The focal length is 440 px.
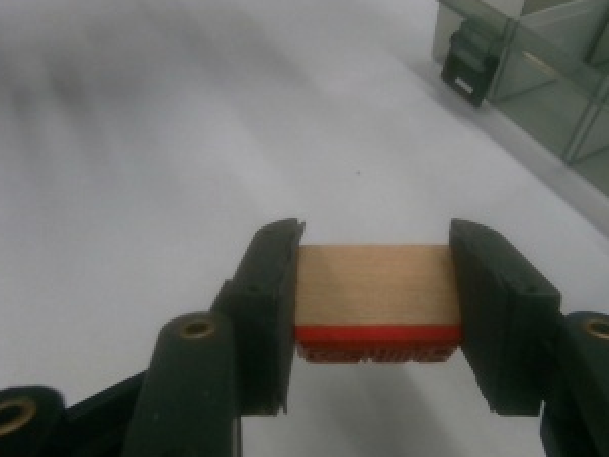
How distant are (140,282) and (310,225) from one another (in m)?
0.064

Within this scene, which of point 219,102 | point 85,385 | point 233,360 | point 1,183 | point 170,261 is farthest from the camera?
point 219,102

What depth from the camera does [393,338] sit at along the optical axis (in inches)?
3.33

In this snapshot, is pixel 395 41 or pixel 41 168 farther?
pixel 395 41

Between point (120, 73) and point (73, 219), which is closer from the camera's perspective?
point (73, 219)

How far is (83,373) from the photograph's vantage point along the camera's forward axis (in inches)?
5.46

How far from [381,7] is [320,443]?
25.4 cm

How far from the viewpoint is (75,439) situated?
6.0cm

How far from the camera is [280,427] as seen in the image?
0.126 meters

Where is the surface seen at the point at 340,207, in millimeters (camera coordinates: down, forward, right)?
(-8, 174, 15)

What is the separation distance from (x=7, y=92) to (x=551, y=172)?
0.864ft

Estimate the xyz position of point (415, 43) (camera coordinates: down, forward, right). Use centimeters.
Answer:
(-10.6, 24.6, 6.4)

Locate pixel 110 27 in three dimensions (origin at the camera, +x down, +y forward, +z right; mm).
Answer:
(-120, 268, -115)

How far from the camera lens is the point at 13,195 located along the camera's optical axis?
0.610 feet

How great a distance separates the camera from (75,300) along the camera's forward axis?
6.08 inches

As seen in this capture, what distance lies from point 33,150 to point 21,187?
0.074 ft

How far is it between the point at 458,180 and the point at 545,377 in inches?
4.76

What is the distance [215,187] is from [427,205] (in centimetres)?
8.7

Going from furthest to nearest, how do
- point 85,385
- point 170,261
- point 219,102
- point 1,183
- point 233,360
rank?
1. point 219,102
2. point 1,183
3. point 170,261
4. point 85,385
5. point 233,360

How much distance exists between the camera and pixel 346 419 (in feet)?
0.411

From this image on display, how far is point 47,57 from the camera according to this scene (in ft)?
0.816

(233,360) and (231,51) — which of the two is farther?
(231,51)

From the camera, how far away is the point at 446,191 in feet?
0.578
